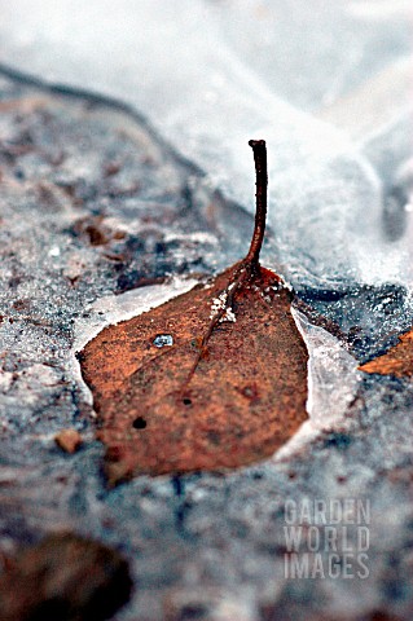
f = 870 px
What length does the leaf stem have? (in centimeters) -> 2.5
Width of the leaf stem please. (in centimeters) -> 0.2
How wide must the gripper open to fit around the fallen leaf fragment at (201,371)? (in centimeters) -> 4.9
